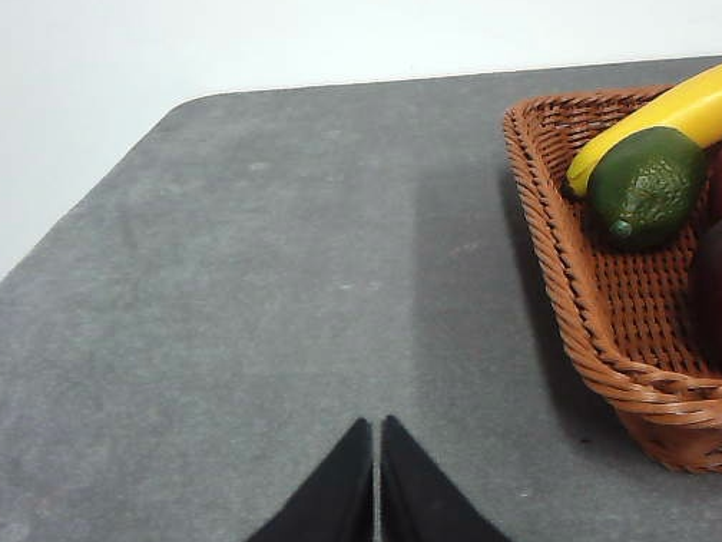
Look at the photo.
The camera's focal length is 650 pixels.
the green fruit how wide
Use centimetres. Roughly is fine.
5 cm.
